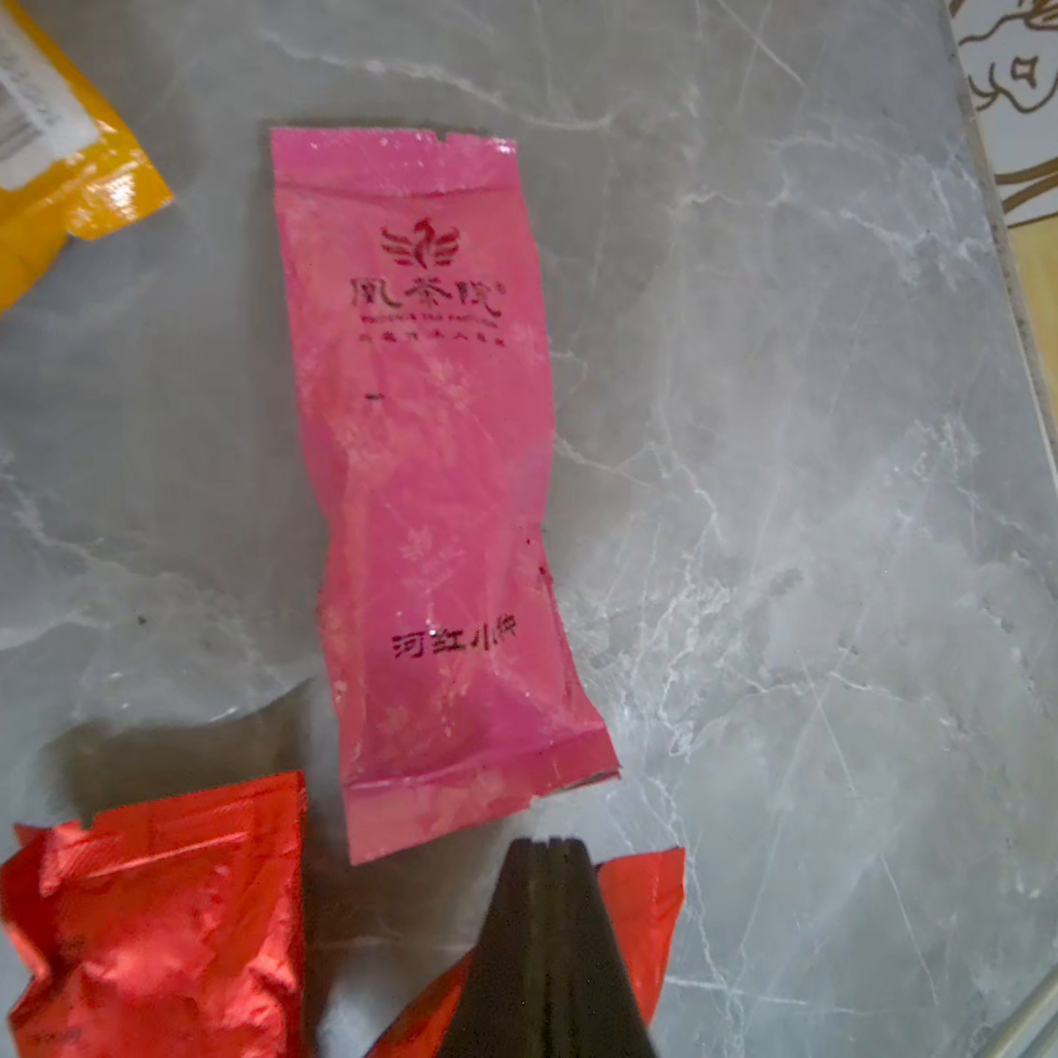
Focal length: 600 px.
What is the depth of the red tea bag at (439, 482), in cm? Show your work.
Actual size ≈ 13.4 cm
Opposite edges: (391, 129), (486, 821)
Apparent size = √((486 − 391)² + (821 − 129)²) = 698 px
Distance from the camera = focal length × actual size ÷ apparent size = 600 × 13.4 ÷ 698 = 11.5 cm
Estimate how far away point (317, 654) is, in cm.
14.3
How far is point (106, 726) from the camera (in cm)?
12.9
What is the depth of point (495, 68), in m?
0.149
